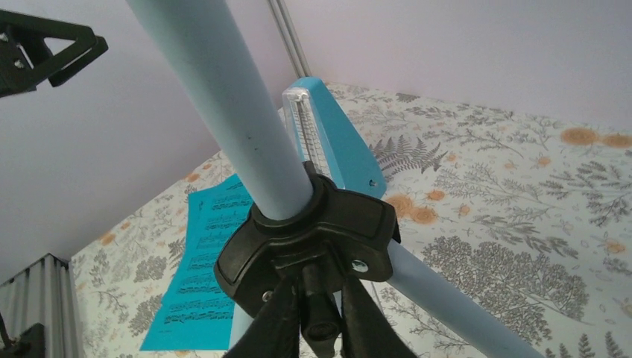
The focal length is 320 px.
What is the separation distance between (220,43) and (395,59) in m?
0.64

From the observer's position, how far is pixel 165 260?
1.746 ft

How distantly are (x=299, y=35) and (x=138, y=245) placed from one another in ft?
2.02

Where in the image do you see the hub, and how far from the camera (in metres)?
(312,232), 0.095 metres

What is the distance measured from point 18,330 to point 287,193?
0.69 m

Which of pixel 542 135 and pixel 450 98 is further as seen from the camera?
pixel 450 98

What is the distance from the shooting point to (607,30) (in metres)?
0.37

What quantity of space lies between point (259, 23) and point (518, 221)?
0.70m

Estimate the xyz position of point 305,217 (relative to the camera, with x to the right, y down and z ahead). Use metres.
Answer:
(-0.003, 0.011, 0.095)

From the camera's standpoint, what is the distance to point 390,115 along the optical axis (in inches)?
24.91

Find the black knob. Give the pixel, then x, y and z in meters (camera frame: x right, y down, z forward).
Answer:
(322, 313), at (0.001, 0.036, 0.087)

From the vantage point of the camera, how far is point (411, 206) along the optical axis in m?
0.44

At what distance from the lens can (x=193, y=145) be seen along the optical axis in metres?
0.78

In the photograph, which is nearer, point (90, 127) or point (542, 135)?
point (542, 135)

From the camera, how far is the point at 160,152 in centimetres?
73.4

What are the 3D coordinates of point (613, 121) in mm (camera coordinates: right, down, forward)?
(395, -80, 422)

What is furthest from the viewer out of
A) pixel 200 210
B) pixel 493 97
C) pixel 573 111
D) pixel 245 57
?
pixel 200 210

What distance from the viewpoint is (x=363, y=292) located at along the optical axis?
0.08m

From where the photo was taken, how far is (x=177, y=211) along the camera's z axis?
0.63 metres
